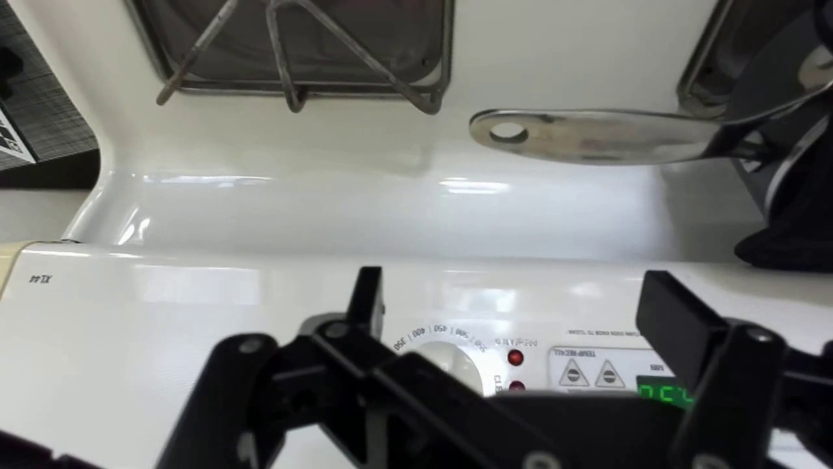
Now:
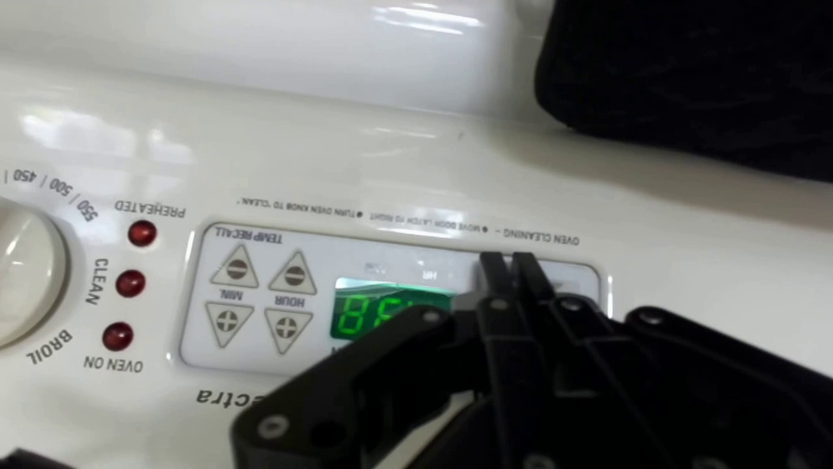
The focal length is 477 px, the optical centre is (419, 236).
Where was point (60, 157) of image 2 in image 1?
[458, 315]
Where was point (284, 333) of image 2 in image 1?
hidden
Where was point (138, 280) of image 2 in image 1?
[520, 387]
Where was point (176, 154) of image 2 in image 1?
[522, 307]
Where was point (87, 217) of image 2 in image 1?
[482, 350]
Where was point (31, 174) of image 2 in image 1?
[444, 327]
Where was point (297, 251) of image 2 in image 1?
[606, 360]
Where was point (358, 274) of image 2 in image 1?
[648, 372]
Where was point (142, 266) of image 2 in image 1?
[520, 378]
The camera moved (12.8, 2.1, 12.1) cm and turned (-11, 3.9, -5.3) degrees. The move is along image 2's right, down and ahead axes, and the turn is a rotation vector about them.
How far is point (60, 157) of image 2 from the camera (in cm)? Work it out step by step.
Same point in image 1: (458, 315)
Lens distortion: small
Without the rotation = (458, 315) rotated by (11, -3.9, 5.3) degrees = (422, 224)
Disparity in x = 422 - 60 = 362 px
Pixels from centre = 422 - 419 = 3 px
Depth = (focal length * move right - pixels from centre * move ahead) / disparity = (477 * 12.8 - 3 * 12.1) / 362 = (6105.6 - 36.3) / 362 = 6069.3 / 362 = 16.8 cm
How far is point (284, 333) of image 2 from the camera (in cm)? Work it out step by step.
Same point in image 1: hidden, so can't triangulate
Depth ~ 16.5 cm
